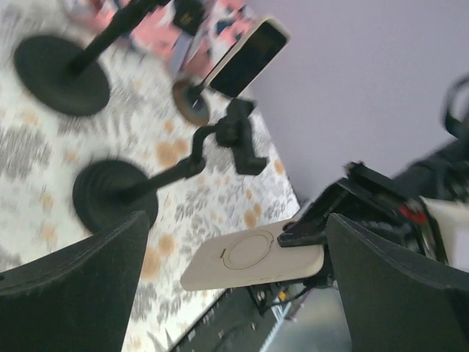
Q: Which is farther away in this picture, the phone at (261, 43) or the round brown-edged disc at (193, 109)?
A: The round brown-edged disc
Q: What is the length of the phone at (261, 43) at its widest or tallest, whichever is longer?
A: 14.6 cm
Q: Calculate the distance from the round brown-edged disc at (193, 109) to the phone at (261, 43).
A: 16.9 cm
